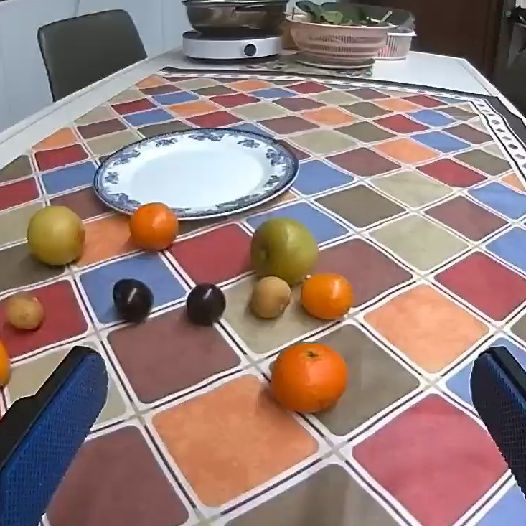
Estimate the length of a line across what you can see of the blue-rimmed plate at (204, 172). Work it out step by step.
True size ≈ 21.7 cm
Opposite edges: (94, 188), (297, 161)
Size in pixels = sqrt((297 - 94)^2 + (188 - 161)^2) = 205 px
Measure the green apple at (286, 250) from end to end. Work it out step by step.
True size ≈ 4.7 cm
Opposite edges: (252, 240), (316, 259)
Size in pixels = sqrt((316 - 252)^2 + (259 - 240)^2) = 67 px
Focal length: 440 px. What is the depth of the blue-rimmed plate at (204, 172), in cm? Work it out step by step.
Distance = focal length * true size / size in pixels = 440 * 21.7 / 205 = 46.6 cm
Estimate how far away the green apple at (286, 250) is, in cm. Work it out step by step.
Distance = focal length * true size / size in pixels = 440 * 4.7 / 67 = 30.9 cm
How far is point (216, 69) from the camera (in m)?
0.94
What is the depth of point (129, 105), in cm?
70.4
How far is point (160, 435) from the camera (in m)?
0.21
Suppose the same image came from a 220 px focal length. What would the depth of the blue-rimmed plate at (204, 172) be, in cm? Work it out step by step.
Distance = focal length * true size / size in pixels = 220 * 21.7 / 205 = 23.3 cm
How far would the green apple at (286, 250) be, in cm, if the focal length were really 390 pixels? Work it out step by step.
Distance = focal length * true size / size in pixels = 390 * 4.7 / 67 = 27.4 cm
